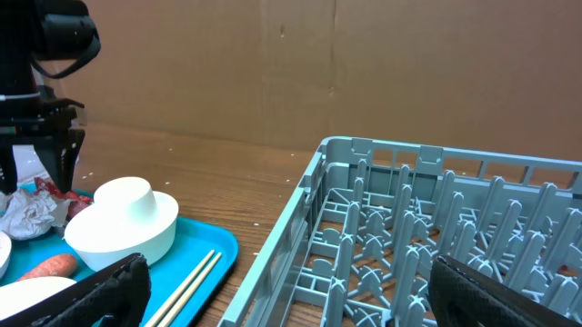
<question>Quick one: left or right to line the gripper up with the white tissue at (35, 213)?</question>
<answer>left</answer>
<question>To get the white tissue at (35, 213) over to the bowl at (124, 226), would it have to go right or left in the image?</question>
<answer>right</answer>
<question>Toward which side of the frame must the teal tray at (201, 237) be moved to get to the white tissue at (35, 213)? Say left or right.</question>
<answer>left</answer>
